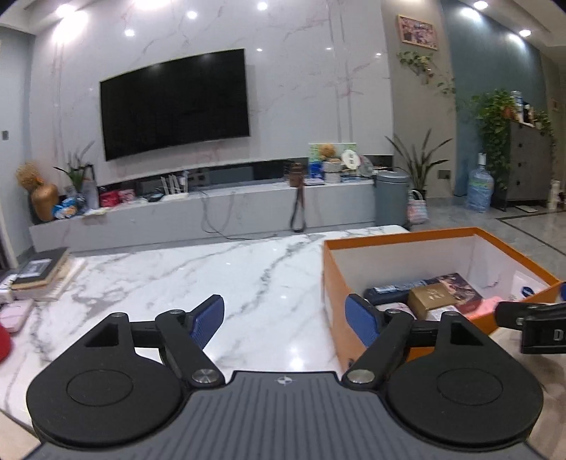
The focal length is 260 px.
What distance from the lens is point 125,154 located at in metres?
1.773

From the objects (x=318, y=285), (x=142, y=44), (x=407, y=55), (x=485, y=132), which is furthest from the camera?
(x=485, y=132)

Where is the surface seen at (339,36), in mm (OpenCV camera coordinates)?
(454, -1637, 1692)

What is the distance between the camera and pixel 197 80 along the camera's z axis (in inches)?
64.94

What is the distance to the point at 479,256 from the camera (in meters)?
0.377

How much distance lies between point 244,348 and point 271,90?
1.942 metres

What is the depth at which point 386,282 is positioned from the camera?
1.358 feet

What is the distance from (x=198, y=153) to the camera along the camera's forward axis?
193.2 cm

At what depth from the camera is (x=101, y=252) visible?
1.789 meters

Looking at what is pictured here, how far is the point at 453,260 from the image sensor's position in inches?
16.10

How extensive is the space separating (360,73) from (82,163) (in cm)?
253.3

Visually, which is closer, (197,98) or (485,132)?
(197,98)

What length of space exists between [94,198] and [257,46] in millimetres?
1886

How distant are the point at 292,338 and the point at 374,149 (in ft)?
6.728

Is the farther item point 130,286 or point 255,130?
point 255,130

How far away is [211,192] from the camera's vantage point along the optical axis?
1.886 m

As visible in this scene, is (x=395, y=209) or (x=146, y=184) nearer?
(x=395, y=209)

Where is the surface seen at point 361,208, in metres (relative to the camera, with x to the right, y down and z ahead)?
(0.590, -0.206, 1.964)

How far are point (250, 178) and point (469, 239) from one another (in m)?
1.840

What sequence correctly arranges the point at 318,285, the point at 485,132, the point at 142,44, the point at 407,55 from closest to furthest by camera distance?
the point at 318,285 → the point at 142,44 → the point at 407,55 → the point at 485,132

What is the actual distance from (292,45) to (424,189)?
162.5cm

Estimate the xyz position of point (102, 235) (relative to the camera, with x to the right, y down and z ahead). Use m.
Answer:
(-1.489, 0.000, 1.793)

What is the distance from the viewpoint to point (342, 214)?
6.453 feet
